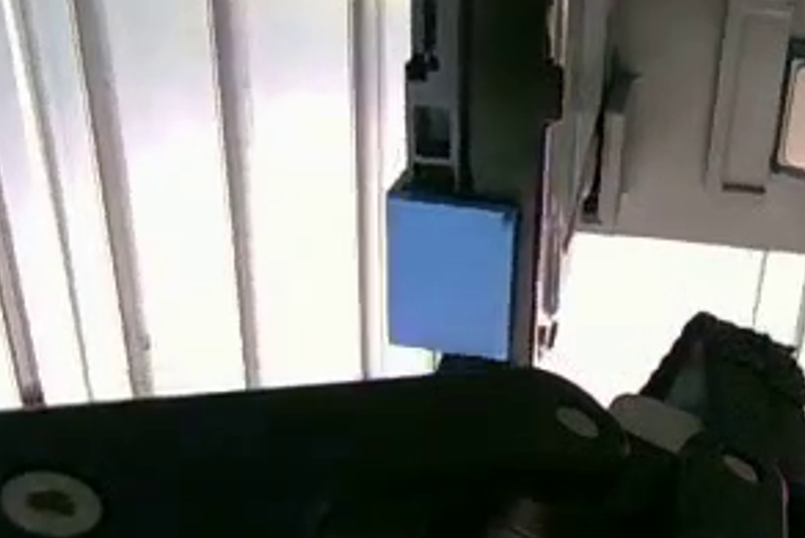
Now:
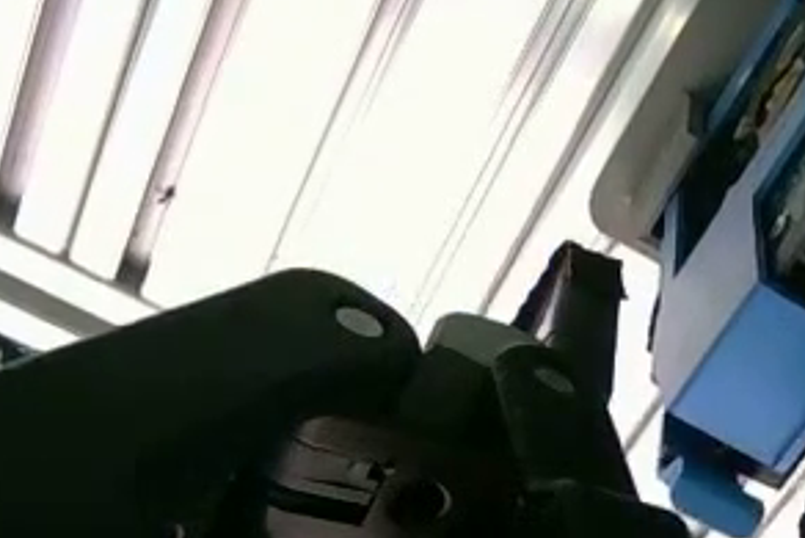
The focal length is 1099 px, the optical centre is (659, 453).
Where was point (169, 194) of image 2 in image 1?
[147, 342]
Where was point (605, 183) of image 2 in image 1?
hidden
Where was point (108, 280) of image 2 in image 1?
hidden
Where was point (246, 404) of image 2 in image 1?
on the gripper
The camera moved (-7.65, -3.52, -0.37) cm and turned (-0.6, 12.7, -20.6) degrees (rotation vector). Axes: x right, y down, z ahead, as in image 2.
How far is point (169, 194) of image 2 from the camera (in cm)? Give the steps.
Same point in image 1: (147, 342)
Lens distortion: small
Corrected for the turn = (147, 342) rotated by (0.6, -12.7, 20.6) degrees = (-96, 70)
Disparity in x = -96 - 169 = -265 px
Pixels from centre = -96 - 659 = -755 px
Depth = (focal length · move right - pixels from centre · move ahead) / disparity = (1099 · (-7.65) - (-755) · (-0.37)) / (-265) = (-8407.35 - 279.35) / (-265) = -8686.7 / (-265) = 32.8 cm
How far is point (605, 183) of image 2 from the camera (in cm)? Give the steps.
Same point in image 1: hidden, so can't triangulate
Depth ≈ 31.2 cm
